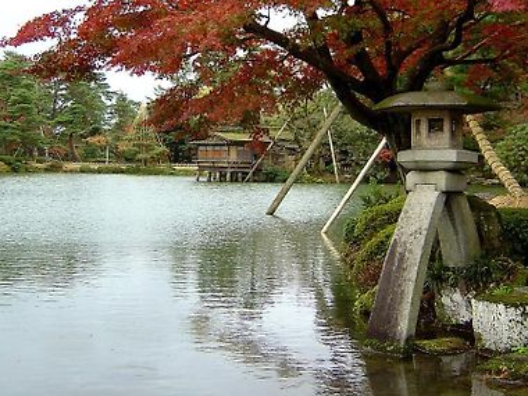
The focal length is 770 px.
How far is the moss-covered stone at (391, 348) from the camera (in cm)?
578.3
